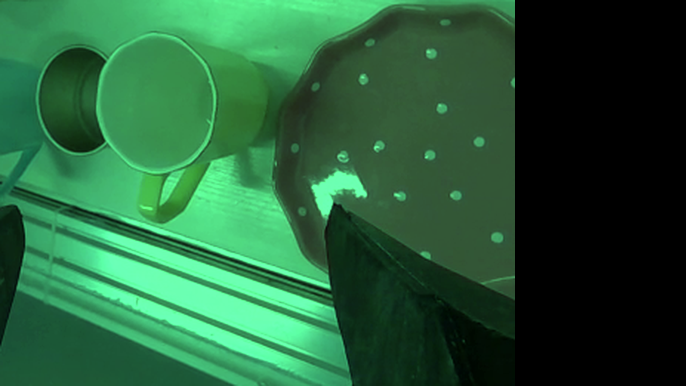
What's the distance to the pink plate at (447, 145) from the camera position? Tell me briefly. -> Looks like 14.1in.
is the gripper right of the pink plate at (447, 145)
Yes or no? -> No
